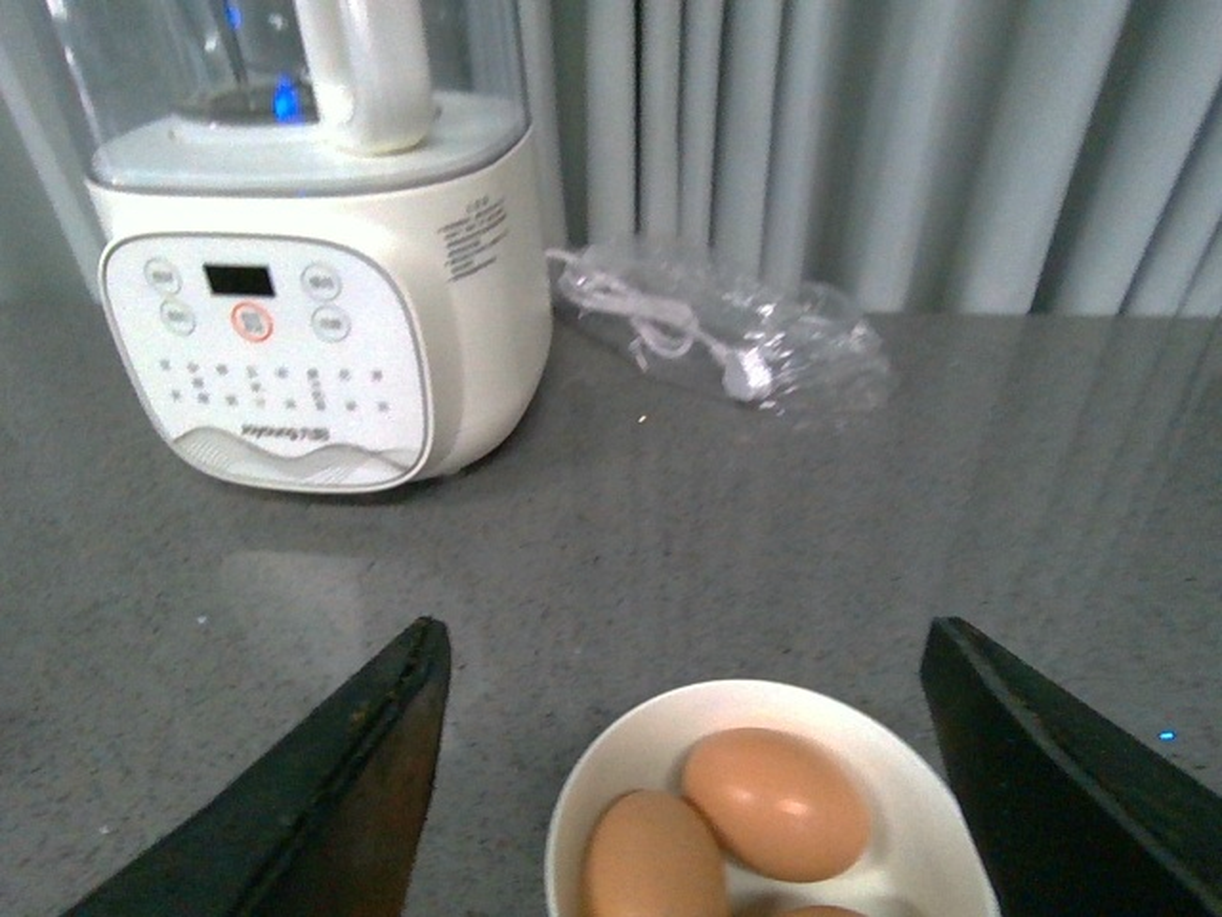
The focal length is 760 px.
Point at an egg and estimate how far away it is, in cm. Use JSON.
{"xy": [783, 807], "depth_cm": 22.5}
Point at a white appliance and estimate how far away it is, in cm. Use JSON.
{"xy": [325, 276], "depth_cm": 32.0}
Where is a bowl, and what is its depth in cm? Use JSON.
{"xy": [888, 879], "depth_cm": 23.3}
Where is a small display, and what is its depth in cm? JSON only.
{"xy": [226, 277], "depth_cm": 32.6}
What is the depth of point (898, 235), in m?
0.575
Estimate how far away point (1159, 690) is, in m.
0.301
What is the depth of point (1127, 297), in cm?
60.4
